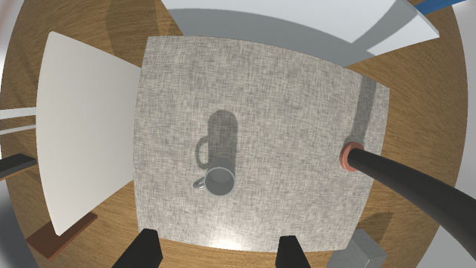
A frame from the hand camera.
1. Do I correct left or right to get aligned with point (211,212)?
left
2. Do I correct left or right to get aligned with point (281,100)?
right
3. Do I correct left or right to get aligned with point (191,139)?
left
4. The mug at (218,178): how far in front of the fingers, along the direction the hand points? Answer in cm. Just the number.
37.1
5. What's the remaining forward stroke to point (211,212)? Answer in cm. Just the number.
38.0
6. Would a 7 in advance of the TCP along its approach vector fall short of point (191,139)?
yes
